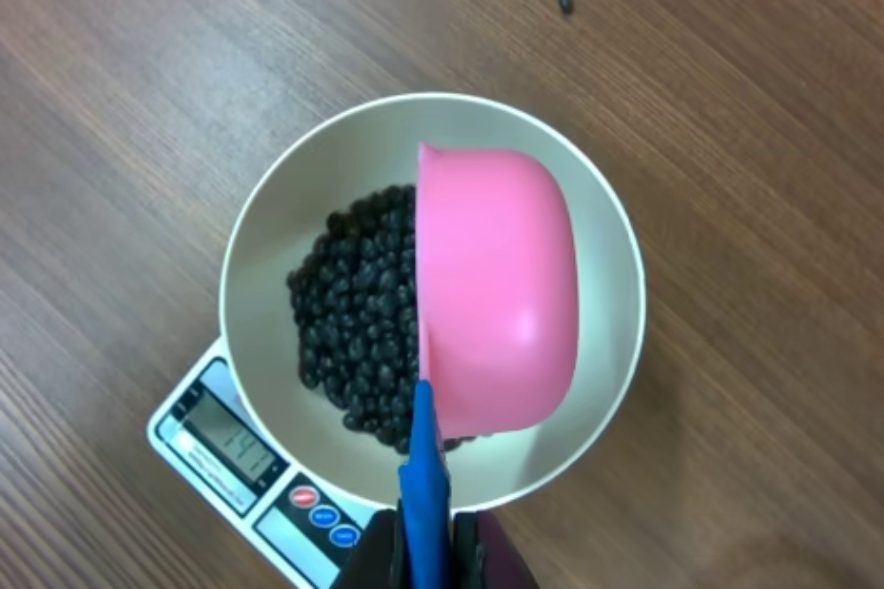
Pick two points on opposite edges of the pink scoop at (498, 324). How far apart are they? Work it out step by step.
Actual size ≈ 6.3 cm
Opposite edges: (491, 152), (503, 430)
Size in pixels = sqrt((503 - 491)^2 + (430 - 152)^2) = 278 px
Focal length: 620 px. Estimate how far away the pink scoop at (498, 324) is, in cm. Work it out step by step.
Depth = focal length * actual size / size in pixels = 620 * 6.3 / 278 = 14.1 cm
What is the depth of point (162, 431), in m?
0.325
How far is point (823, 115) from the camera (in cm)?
35.3
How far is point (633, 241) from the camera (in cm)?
24.1
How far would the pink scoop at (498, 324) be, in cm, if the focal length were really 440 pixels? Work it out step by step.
Depth = focal length * actual size / size in pixels = 440 * 6.3 / 278 = 10.0 cm
